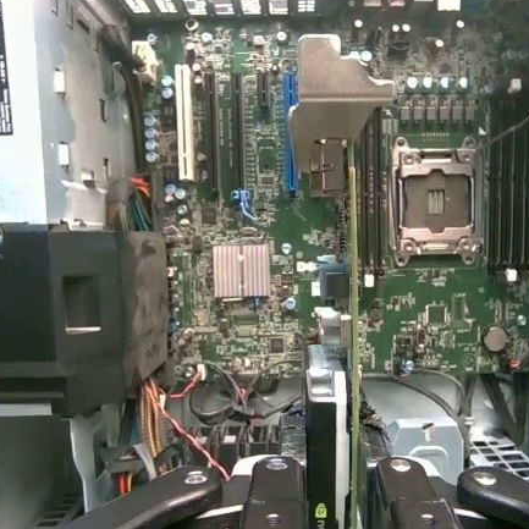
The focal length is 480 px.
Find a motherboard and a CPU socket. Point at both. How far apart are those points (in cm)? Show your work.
Motherboard: pixel (445, 160), depth: about 38.3 cm
CPU socket: pixel (434, 189), depth: about 38.5 cm
Difference in the image plane: about 2.4 cm
Depth difference = 38.5 - 38.3 = 0.2 cm
Distance = sqrt(difference in the image plane^2 + depth difference^2) = sqrt(2.4^2 + 0.2^2) = 2.4 cm
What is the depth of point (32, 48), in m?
0.233
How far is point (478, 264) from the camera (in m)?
0.395
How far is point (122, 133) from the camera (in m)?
0.353
